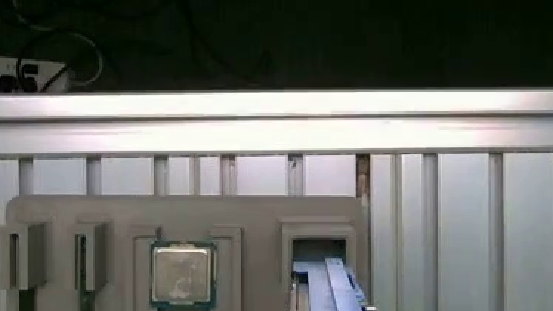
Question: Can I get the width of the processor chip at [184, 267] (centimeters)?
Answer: 3.5 centimeters

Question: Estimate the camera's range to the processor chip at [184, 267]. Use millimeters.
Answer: I'd say 325 millimeters.

